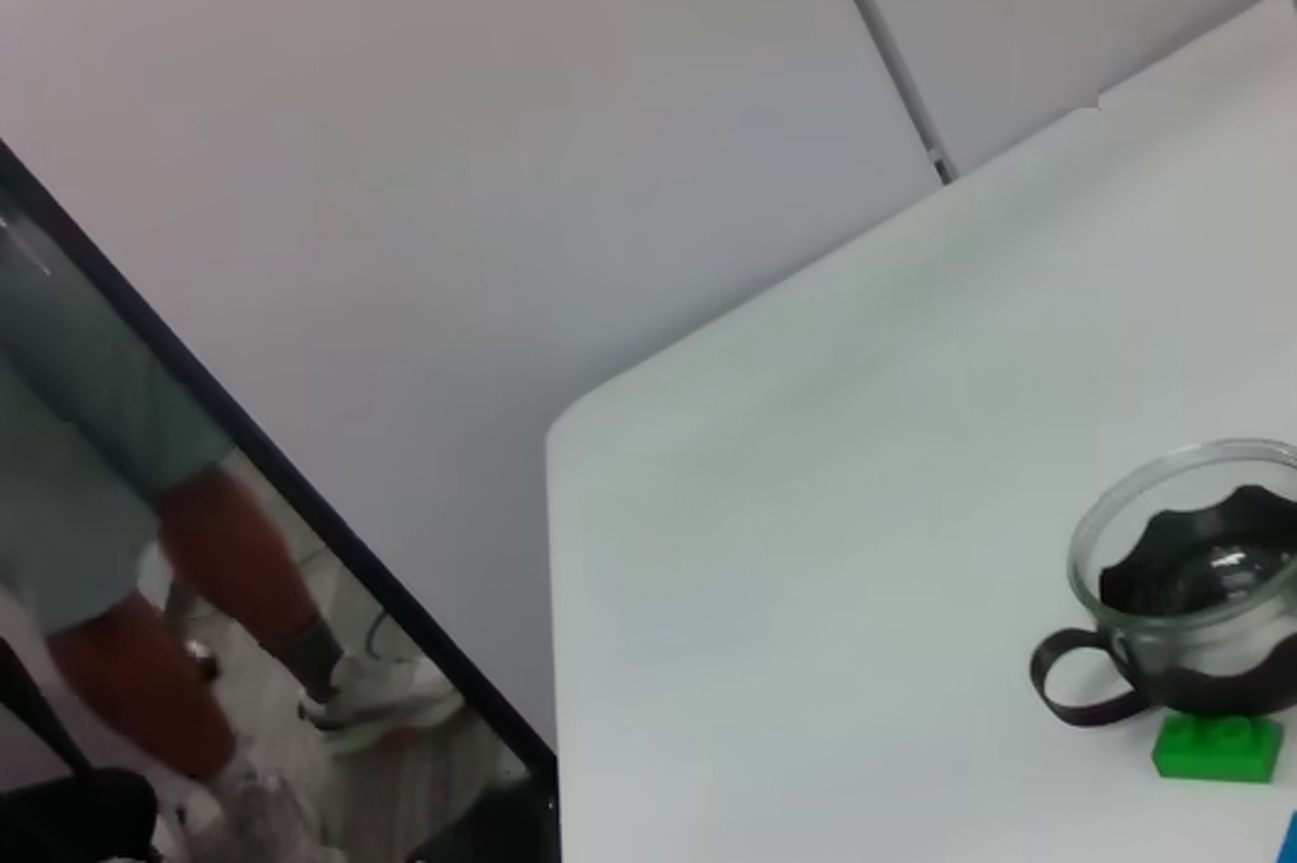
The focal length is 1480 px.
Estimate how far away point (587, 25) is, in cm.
70.7
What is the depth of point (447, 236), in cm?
75.2
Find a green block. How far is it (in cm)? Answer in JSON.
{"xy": [1195, 748], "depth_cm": 40.9}
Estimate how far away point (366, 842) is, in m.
1.944
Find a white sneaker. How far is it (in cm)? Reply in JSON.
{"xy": [378, 699], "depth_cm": 209.2}
